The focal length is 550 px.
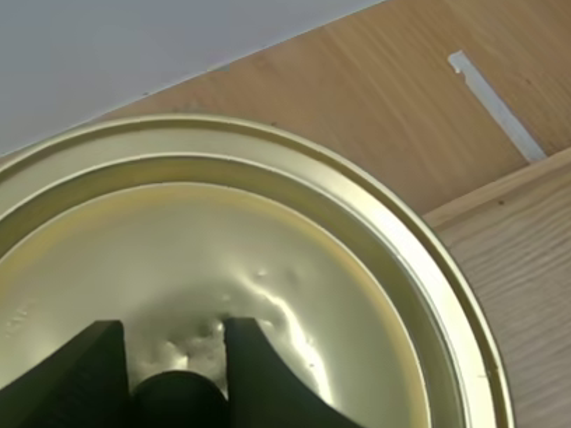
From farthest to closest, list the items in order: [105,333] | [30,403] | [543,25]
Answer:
[543,25], [105,333], [30,403]

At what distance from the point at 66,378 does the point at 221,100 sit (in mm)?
272

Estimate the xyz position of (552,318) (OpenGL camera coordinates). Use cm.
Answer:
(13.4, -5.3, -28.5)

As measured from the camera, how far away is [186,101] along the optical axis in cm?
33.7

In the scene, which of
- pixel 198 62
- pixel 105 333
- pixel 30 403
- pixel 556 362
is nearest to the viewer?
pixel 30 403

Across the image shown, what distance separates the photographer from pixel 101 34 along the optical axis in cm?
28.0

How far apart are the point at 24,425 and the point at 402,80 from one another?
0.322 metres

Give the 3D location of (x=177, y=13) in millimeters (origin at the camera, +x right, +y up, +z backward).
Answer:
(-60, 110, -296)

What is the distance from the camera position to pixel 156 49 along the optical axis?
12.23 inches

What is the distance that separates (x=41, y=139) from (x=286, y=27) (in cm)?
16.9

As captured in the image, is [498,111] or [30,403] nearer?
[30,403]

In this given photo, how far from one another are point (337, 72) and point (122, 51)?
0.441 ft

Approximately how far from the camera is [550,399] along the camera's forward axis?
0.883 feet

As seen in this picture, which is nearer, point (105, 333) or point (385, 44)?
point (105, 333)

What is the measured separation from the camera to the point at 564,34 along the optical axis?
1.219 feet

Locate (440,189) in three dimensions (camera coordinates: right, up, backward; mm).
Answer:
(88, 14, -321)

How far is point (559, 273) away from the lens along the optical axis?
0.295 m

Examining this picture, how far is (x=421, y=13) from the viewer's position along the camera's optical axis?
1.227 ft

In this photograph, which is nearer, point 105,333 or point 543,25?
point 105,333

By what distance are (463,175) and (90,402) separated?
0.900 ft

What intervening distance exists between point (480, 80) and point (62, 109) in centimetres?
25.8

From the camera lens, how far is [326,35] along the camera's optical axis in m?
0.364

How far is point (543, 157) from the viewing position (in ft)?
1.094
